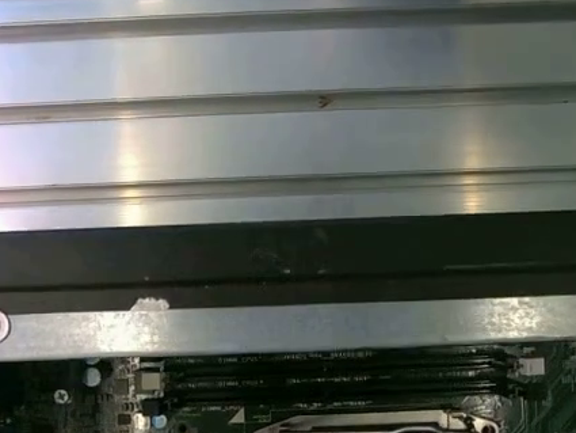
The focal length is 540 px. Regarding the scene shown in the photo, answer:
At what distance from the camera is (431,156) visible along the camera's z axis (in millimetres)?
262

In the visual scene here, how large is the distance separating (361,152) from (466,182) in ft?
0.17

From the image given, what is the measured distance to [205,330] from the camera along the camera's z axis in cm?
7.5

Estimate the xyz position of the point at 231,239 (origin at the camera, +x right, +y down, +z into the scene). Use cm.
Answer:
(-0.8, 0.3, 7.6)

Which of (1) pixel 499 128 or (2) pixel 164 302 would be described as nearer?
(2) pixel 164 302

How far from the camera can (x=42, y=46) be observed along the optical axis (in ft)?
0.86

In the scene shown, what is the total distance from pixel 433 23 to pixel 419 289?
0.735 ft

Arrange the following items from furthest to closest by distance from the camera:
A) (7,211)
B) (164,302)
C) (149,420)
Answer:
(7,211)
(149,420)
(164,302)

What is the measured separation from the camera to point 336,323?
0.08 metres

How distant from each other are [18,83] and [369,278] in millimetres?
242

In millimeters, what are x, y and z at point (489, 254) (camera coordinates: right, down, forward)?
(28, 5, 77)

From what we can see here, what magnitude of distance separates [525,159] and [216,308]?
22.7cm

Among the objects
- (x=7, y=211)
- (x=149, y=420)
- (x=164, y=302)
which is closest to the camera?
(x=164, y=302)

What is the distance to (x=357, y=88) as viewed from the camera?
0.27 metres

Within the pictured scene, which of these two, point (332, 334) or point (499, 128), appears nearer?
point (332, 334)

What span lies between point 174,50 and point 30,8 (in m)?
0.07

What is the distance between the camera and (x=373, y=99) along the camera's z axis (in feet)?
0.87

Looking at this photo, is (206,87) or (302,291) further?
(206,87)

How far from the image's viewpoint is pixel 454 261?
7.7 centimetres

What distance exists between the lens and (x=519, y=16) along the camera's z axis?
0.887ft

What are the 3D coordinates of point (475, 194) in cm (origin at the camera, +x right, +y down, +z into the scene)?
(8.9, -1.0, 26.1)

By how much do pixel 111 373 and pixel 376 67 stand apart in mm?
186

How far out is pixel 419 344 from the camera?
0.250 feet
